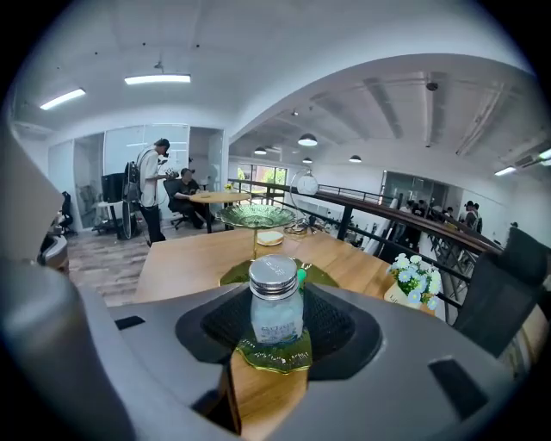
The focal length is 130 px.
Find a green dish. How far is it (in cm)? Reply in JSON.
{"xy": [251, 216], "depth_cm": 27.6}
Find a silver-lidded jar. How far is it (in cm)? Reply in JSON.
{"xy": [276, 305], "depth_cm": 9.2}
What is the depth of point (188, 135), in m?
2.56
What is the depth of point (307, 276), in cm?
23.1
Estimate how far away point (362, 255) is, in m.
0.61
